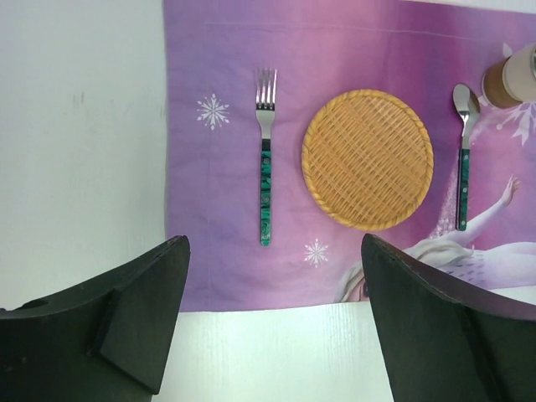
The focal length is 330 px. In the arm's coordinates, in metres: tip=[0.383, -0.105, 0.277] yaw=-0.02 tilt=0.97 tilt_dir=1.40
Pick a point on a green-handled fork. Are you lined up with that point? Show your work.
Green-handled fork: pixel (265, 100)
Going straight down, the gripper lands at: (232, 235)
Error right in the picture ≈ 0.038 m
Error up in the picture ≈ 0.167 m
Picture right, in the arm's axes = (cos(yaw), sin(yaw)) = (cos(-0.02), sin(-0.02)) = (1.000, -0.020)
Picture up, in the arm's axes = (-sin(yaw), cos(yaw)) = (0.020, 1.000)
Move = error right * picture right + error up * picture up = 0.038 * (1.000, -0.020) + 0.167 * (0.020, 1.000) = (0.041, 0.166) m
Target = tip + move = (0.383, -0.105) + (0.041, 0.166) = (0.424, 0.061) m
Distance to move = sqrt(0.041^2 + 0.166^2) = 0.171 m
Lined up (within 0.02 m)? 0.171 >= 0.02, so no
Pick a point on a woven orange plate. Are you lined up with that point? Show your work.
Woven orange plate: pixel (367, 155)
Going straight down, the gripper lands at: (232, 235)
Error right in the picture ≈ 0.174 m
Error up in the picture ≈ 0.103 m
Picture right, in the arm's axes = (cos(yaw), sin(yaw)) = (cos(-0.02), sin(-0.02)) = (1.000, -0.020)
Picture up, in the arm's axes = (-sin(yaw), cos(yaw)) = (0.020, 1.000)
Move = error right * picture right + error up * picture up = 0.174 * (1.000, -0.020) + 0.103 * (0.020, 1.000) = (0.176, 0.100) m
Target = tip + move = (0.383, -0.105) + (0.176, 0.100) = (0.559, -0.005) m
Distance to move = sqrt(0.176^2 + 0.100^2) = 0.202 m
Lined up (within 0.02 m)? 0.202 >= 0.02, so no
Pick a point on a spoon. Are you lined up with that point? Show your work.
Spoon: pixel (466, 100)
Going straight down, the gripper lands at: (232, 235)
Error right in the picture ≈ 0.327 m
Error up in the picture ≈ 0.188 m
Picture right, in the arm's axes = (cos(yaw), sin(yaw)) = (cos(-0.02), sin(-0.02)) = (1.000, -0.020)
Picture up, in the arm's axes = (-sin(yaw), cos(yaw)) = (0.020, 1.000)
Move = error right * picture right + error up * picture up = 0.327 * (1.000, -0.020) + 0.188 * (0.020, 1.000) = (0.331, 0.181) m
Target = tip + move = (0.383, -0.105) + (0.331, 0.181) = (0.714, 0.076) m
Distance to move = sqrt(0.331^2 + 0.181^2) = 0.377 m
Lined up (within 0.02 m)? 0.377 >= 0.02, so no
